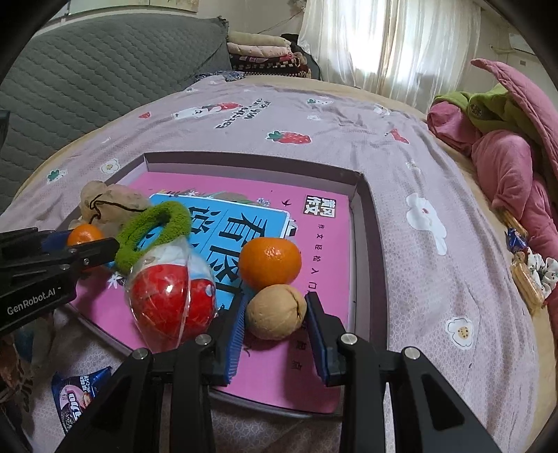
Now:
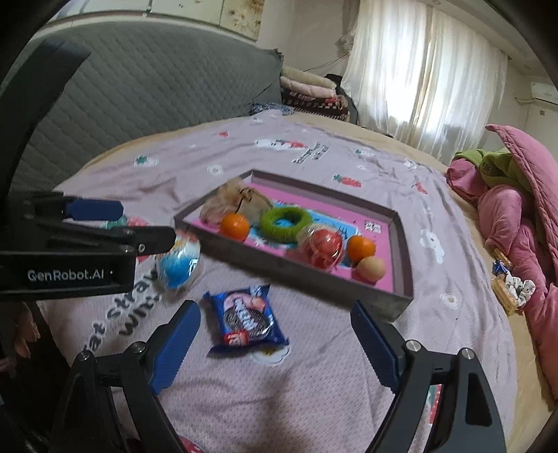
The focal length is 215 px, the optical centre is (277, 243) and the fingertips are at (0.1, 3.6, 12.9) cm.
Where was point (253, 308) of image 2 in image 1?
[85, 408]
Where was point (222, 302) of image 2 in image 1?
[58, 397]
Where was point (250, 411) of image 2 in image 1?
out of view
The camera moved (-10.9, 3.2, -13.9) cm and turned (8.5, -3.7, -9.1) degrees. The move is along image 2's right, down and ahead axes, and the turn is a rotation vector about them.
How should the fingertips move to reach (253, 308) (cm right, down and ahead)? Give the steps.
Same point in image 1: (85, 408)
Lens distortion: too large to triangulate
Estimated depth ≈ 19.0 cm
Right of the camera ≈ -2.2 cm
Down from the camera ≈ 5.9 cm
Offset = (right, down, depth) - fingertips = (-2.2, 5.9, 19.0) - (0.1, 3.6, 12.9) = (-2.3, 2.3, 6.1) cm
Between the fingers? no
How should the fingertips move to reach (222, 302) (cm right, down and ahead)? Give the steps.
Same point in image 1: (58, 397)
Lens distortion: too large to triangulate
Estimated depth ≈ 18.9 cm
Right of the camera ≈ -5.0 cm
Down from the camera ≈ 5.4 cm
Offset = (right, down, depth) - fingertips = (-5.0, 5.4, 18.9) - (0.1, 3.6, 12.9) = (-5.1, 1.8, 6.0) cm
Between the fingers? no
